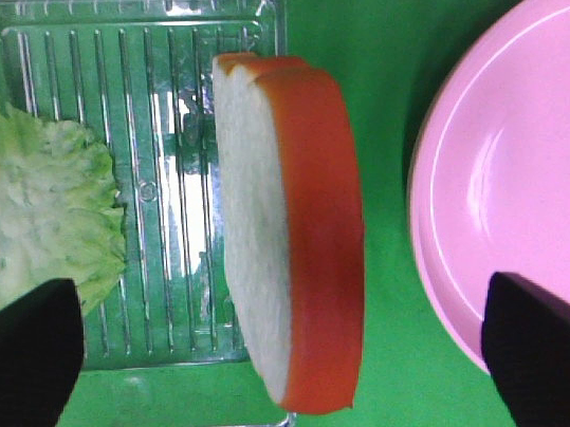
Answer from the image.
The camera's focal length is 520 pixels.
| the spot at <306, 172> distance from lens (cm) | 12.1 |
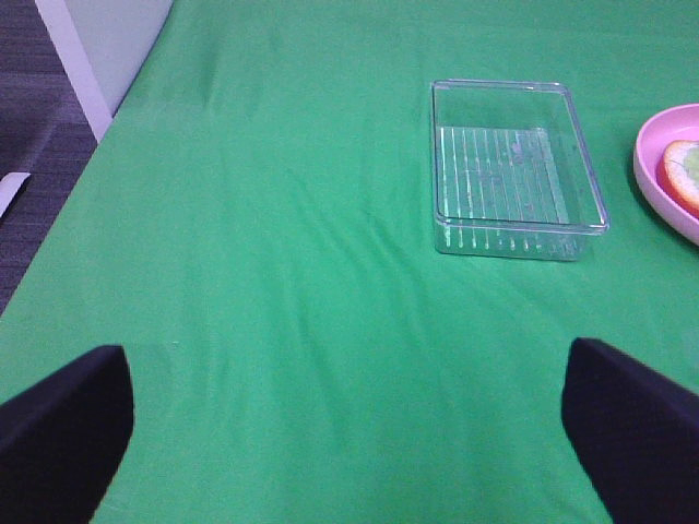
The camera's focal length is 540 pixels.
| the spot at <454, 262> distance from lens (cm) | 45.1 |
